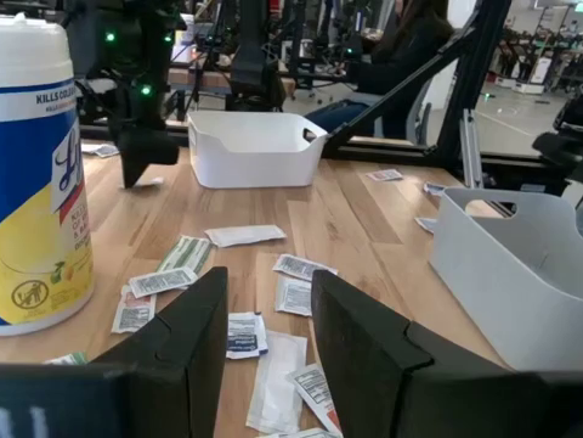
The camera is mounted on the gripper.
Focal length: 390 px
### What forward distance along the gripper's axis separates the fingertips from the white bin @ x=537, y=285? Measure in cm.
14.3 cm

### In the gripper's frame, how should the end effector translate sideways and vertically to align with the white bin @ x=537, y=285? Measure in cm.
right by 19.4 cm, down by 7.8 cm

